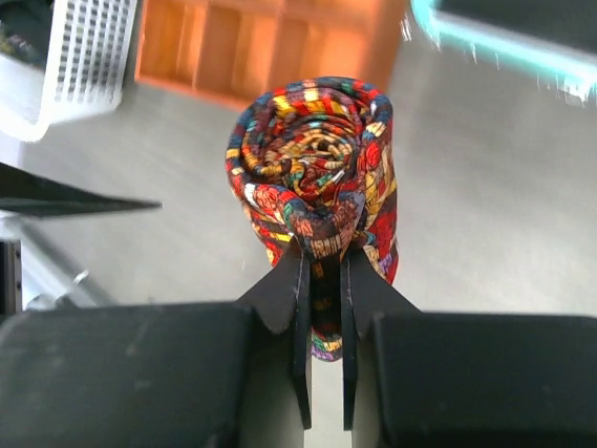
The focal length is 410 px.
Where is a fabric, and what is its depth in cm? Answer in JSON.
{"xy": [311, 169], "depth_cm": 14.3}
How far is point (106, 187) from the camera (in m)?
0.544
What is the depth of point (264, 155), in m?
0.149
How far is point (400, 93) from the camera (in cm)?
33.9
